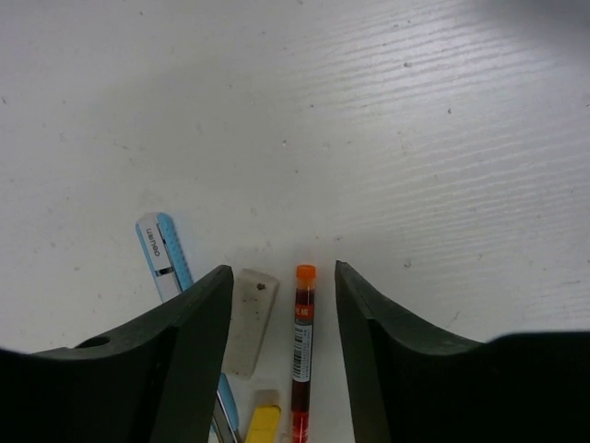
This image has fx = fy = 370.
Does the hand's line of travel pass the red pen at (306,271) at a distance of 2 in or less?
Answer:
Yes.
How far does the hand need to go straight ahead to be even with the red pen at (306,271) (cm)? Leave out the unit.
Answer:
1.3
